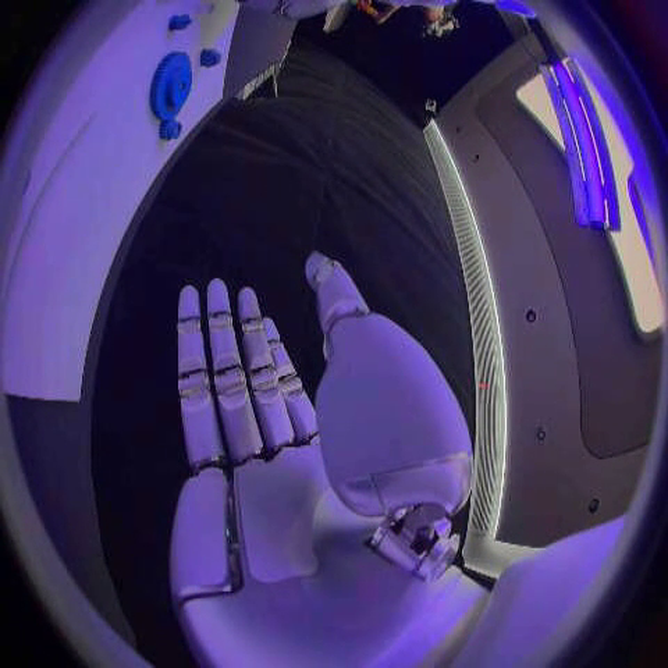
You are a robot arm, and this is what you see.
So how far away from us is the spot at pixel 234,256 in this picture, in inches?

18.6 inches

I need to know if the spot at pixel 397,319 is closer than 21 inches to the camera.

no

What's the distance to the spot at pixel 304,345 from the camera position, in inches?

20.8 inches

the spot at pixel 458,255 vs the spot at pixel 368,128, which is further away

the spot at pixel 458,255

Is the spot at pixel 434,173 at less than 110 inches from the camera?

yes

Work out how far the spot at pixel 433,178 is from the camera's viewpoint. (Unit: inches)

55.8 inches

